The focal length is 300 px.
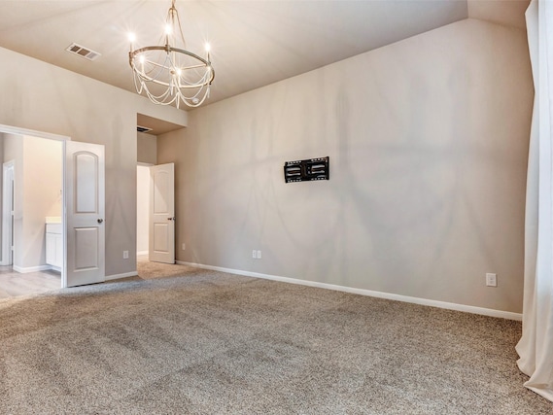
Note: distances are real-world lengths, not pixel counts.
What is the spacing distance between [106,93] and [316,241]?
3.95m

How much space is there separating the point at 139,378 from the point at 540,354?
241cm

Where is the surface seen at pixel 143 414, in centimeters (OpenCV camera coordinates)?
(-69, 106, 154)

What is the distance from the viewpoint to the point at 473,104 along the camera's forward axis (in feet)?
10.0

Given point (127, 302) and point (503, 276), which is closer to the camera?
point (503, 276)

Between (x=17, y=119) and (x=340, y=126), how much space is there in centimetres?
412

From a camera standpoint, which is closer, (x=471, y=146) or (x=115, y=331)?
(x=115, y=331)

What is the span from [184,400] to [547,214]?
7.75 feet

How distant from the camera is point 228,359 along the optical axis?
2.13 metres

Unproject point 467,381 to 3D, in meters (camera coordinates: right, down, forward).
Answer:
(1.18, 1.07, 1.84)

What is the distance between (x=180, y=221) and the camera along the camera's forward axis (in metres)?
6.01

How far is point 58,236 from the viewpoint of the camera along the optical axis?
538cm

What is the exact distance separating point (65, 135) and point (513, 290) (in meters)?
5.72

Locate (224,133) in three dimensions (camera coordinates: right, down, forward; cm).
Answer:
(-93, -130, 529)

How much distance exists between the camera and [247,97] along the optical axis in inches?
196

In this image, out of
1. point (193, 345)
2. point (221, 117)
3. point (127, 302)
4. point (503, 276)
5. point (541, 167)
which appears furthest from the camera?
point (221, 117)

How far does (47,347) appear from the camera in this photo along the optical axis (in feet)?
7.58

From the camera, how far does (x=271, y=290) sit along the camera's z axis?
4.03m

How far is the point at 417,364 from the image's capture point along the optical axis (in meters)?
2.04

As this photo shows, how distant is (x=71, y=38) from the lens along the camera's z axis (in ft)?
11.3

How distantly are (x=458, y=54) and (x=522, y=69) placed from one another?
1.97 ft

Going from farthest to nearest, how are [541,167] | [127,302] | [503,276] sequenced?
[127,302], [503,276], [541,167]

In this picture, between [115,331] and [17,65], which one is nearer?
[115,331]
